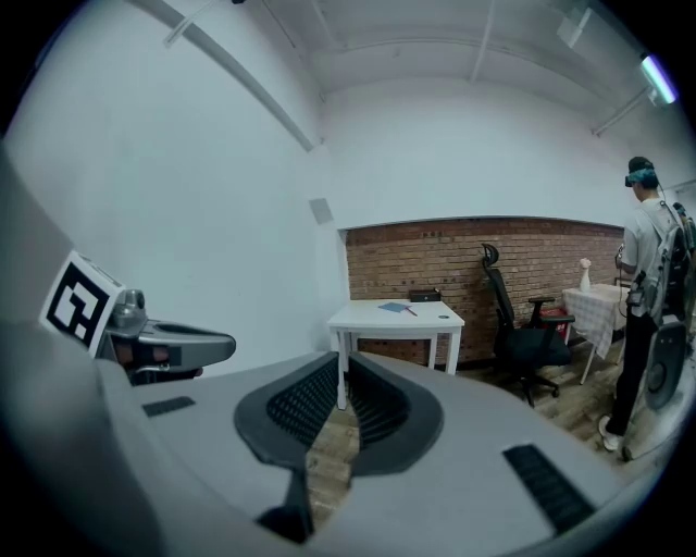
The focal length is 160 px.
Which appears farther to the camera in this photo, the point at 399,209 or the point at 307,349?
the point at 399,209

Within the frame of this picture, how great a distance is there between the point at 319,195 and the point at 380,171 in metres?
0.567

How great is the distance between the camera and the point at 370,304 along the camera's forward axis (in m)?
1.350

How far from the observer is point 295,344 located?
96.2 cm

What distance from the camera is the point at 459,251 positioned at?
1274mm

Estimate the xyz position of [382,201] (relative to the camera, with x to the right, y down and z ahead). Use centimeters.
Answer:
(29.5, -60.4, 128.9)

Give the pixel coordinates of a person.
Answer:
[653,284]

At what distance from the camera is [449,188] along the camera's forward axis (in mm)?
1131

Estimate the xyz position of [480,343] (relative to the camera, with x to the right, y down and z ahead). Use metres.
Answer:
(1.269, 0.658, 1.244)

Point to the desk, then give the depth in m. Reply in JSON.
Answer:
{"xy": [397, 319], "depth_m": 0.947}

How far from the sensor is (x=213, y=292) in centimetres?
50.4

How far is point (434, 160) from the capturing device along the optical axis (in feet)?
3.735

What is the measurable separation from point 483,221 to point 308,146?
167.5 centimetres

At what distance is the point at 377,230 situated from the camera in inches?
57.64

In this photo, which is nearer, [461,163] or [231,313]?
[231,313]

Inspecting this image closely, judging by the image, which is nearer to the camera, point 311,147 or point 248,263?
point 248,263

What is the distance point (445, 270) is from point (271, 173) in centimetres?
150.2

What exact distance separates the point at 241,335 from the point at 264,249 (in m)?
0.426

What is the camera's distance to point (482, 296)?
1225mm
